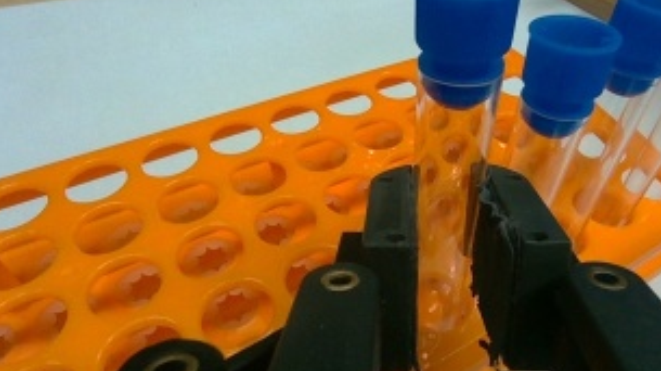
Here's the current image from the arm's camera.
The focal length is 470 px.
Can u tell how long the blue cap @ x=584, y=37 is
Approximately 0.021 meters.
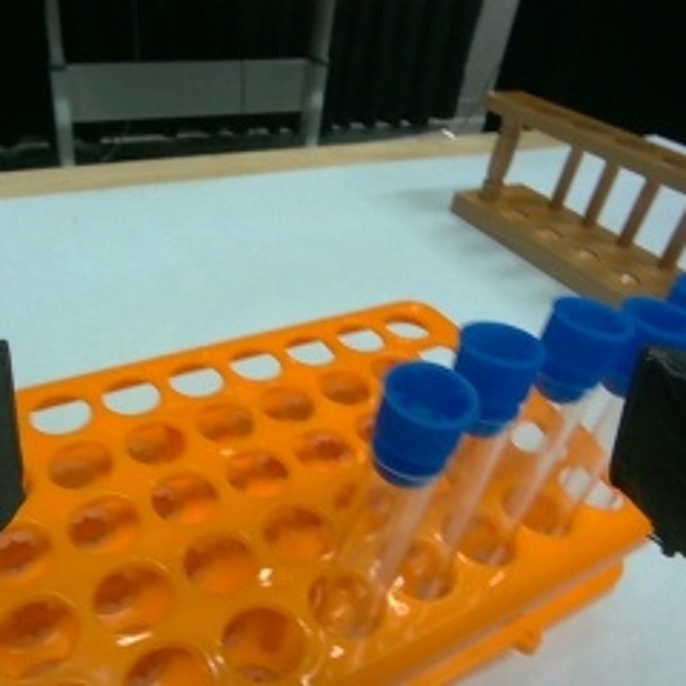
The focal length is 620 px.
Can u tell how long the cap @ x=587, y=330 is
Approximately 0.022 meters.
